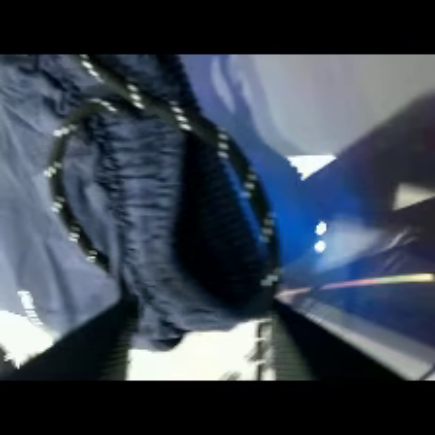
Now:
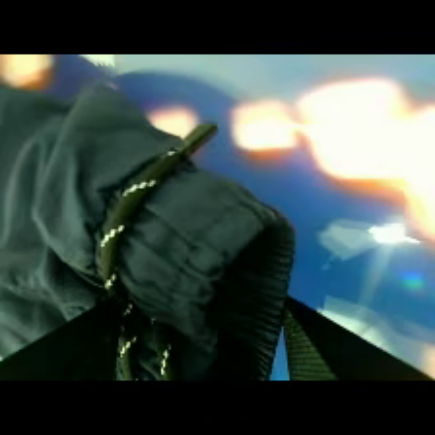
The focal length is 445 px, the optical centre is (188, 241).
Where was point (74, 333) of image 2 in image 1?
on the gripper
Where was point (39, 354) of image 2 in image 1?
on the gripper
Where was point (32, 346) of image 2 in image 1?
on the gripper
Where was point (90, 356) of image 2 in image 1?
on the gripper
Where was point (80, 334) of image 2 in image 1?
on the gripper
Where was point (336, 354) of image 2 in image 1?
on the gripper
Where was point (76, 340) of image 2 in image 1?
on the gripper
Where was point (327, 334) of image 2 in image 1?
on the gripper
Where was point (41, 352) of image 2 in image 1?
on the gripper
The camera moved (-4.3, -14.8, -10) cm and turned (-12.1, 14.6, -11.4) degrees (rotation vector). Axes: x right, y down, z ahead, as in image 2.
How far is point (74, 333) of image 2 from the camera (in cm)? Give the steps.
In image 1: it moves with the camera, so can't triangulate
Depth: about 11.8 cm
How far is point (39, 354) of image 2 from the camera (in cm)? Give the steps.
In image 1: it moves with the camera, so can't triangulate
Depth: about 10.4 cm
